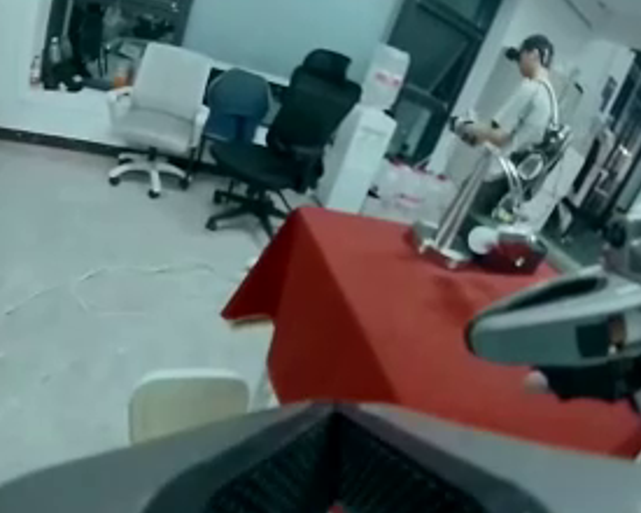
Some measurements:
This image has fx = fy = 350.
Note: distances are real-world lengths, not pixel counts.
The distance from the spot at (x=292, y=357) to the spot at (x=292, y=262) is 7.0 in.
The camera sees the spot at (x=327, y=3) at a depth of 93.9 in.
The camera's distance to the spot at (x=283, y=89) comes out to 105.4 in.
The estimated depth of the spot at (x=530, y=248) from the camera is 21.4 in.
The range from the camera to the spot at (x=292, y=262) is 26.1 in.
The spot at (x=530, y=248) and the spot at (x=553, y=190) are 142.4 in apart.
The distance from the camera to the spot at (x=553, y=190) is 131.9 in.
